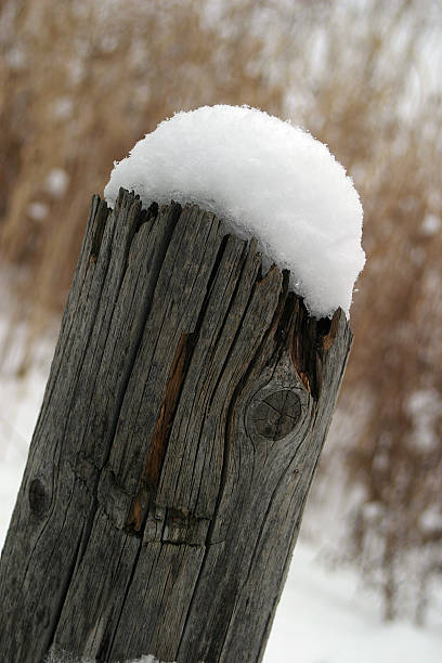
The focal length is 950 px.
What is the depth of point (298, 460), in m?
0.526
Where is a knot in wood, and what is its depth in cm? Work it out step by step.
Location: (276, 414)
Edges: (259, 433), (295, 392)
Size in the image = sqrt((295 - 259)^2 + (433 - 392)^2) = 55 px
Physical size ≈ 2.9 cm
Distance = focal length * physical size / size in the image = 950 * 2.9 / 55 = 50.1 cm
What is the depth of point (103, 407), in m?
0.518
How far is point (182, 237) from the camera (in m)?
0.501
